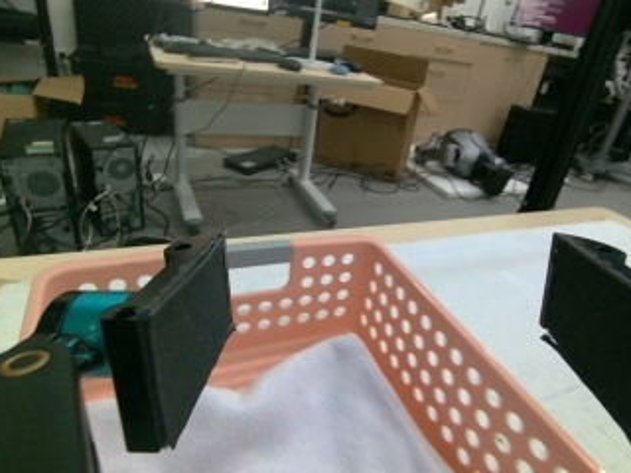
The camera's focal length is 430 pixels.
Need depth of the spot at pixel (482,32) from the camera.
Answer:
118.4 in
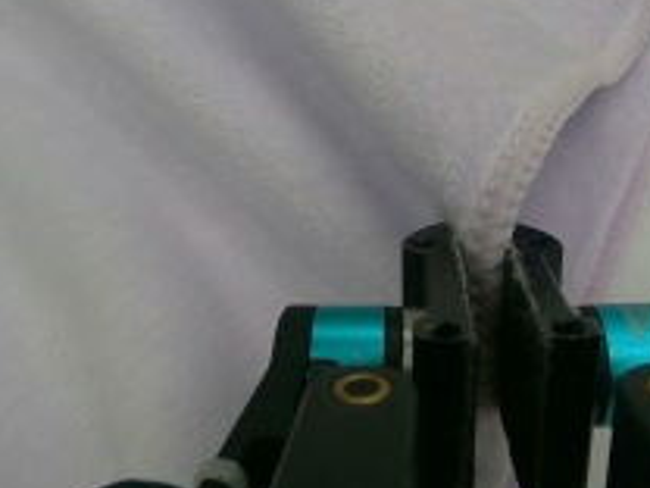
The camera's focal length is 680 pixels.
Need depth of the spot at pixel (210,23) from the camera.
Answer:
6.3 in
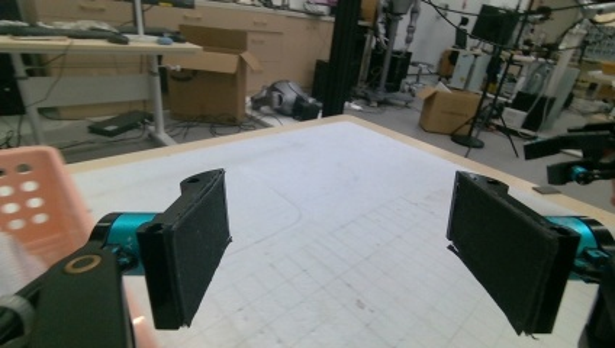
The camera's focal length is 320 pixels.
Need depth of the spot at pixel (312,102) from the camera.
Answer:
103.3 in
